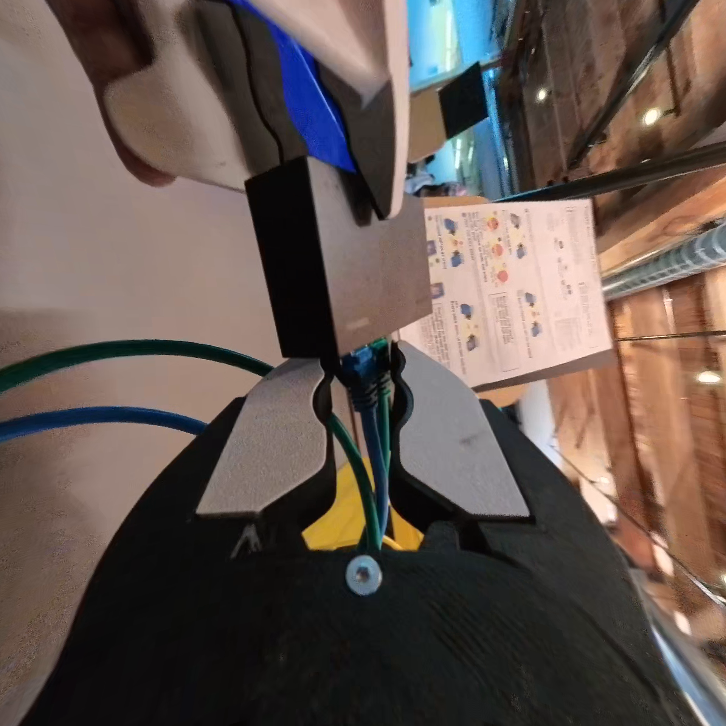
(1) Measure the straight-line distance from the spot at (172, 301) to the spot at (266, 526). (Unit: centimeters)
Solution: 19.0 centimeters
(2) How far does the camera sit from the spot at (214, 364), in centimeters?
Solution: Roughly 23.1 centimeters.
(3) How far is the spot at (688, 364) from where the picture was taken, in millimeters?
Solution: 3399 millimeters, roughly.
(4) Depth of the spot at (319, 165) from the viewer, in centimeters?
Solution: Looks like 8.3 centimeters.
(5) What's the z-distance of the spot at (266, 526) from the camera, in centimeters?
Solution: It's 6.3 centimeters away.
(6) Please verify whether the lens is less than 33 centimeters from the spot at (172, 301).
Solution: yes
